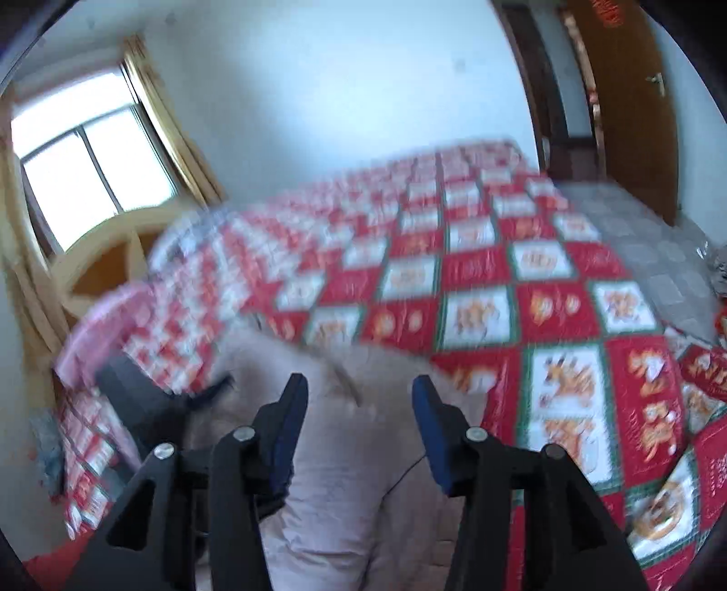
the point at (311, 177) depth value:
2.054 metres
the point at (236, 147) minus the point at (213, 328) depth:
1.428 metres
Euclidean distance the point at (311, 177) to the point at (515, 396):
2.235 metres
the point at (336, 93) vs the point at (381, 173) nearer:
The point at (381, 173)
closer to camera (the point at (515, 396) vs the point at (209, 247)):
The point at (515, 396)
